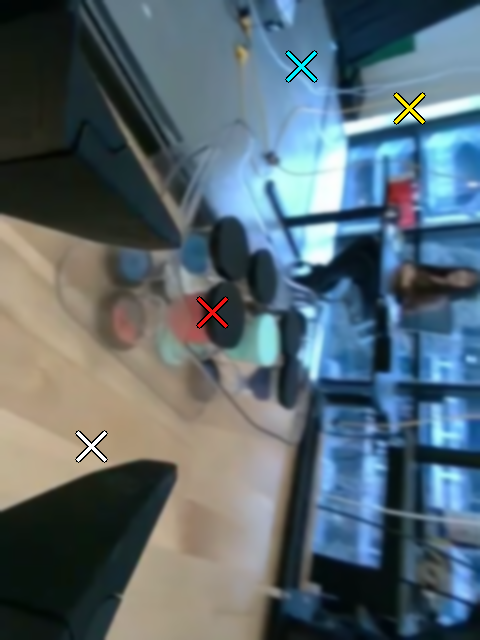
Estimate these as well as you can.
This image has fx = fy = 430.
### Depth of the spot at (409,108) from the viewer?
15.7 ft

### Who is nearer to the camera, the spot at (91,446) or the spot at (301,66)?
The spot at (91,446)

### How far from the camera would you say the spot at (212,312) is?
0.9 ft

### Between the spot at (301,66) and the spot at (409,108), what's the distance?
5.5 ft

